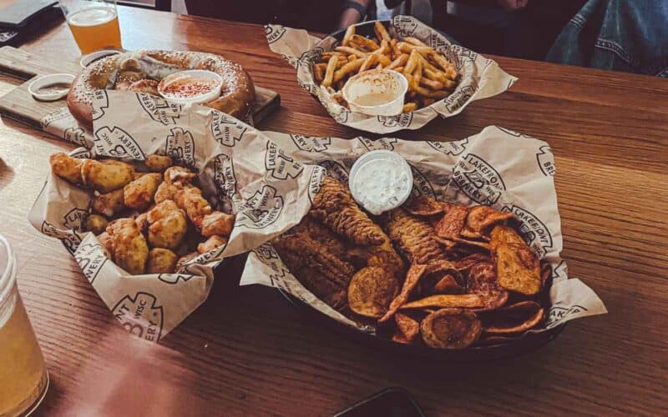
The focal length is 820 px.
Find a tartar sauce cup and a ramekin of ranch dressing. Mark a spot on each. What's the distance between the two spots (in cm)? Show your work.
Tartar sauce cup: pixel (380, 181), depth ≈ 78.6 cm
Ramekin of ranch dressing: pixel (190, 87), depth ≈ 94.0 cm
Difference in the image plane ≈ 23.6 cm
Depth difference = 94.0 - 78.6 = 15.4 cm
Total distance = sqrt(difference in the image plane^2 + depth difference^2) = sqrt(23.6^2 + 15.4^2) = 28.2 cm
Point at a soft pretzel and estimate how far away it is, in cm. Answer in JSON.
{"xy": [154, 71], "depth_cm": 99.5}
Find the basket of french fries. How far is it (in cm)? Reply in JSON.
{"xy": [393, 54], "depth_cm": 102.6}
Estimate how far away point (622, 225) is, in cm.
79.4
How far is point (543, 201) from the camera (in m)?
0.75
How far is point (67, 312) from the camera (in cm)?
72.2
